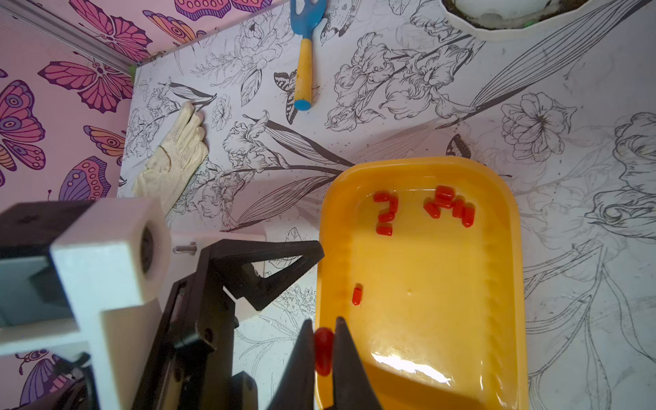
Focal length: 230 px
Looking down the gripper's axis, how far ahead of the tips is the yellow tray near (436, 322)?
4.0 inches or so.
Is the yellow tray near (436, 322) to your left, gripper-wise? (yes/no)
no
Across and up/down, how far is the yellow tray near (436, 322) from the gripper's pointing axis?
The gripper should go 4.7 inches to the right and 4.9 inches down.
